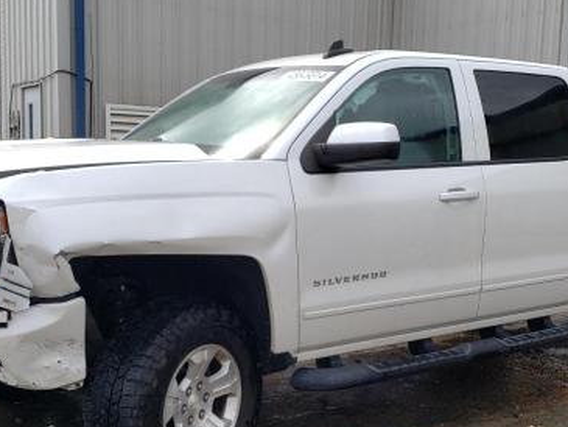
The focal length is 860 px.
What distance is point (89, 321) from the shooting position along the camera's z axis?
3.38 meters

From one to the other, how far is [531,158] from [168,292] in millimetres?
2351

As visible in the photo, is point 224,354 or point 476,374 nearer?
point 224,354

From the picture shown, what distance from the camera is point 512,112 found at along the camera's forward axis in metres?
4.92

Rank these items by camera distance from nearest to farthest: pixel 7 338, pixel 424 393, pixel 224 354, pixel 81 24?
1. pixel 7 338
2. pixel 224 354
3. pixel 424 393
4. pixel 81 24

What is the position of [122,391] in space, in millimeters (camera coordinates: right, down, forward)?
(-629, 693, 3323)

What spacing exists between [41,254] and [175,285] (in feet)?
2.66

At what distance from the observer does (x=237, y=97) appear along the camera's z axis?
459cm

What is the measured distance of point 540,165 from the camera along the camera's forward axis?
4.89m

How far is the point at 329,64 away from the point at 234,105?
1.74 ft

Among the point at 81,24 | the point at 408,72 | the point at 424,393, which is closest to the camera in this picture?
the point at 408,72

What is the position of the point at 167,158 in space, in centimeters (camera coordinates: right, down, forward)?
(-48, -23, 360)

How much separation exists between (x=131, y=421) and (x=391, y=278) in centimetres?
148

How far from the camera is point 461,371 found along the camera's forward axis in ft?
19.5

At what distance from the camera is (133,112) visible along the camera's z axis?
11.9m

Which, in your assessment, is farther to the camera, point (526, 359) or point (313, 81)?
point (526, 359)

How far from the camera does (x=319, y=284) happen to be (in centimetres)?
388

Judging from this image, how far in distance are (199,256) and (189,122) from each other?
1248 millimetres

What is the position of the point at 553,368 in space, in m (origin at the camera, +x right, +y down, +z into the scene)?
(1.93, 1.11, 6.07)

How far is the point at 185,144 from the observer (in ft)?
13.6

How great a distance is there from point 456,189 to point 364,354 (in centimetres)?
214

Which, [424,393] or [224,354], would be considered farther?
[424,393]

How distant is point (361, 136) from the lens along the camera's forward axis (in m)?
3.72
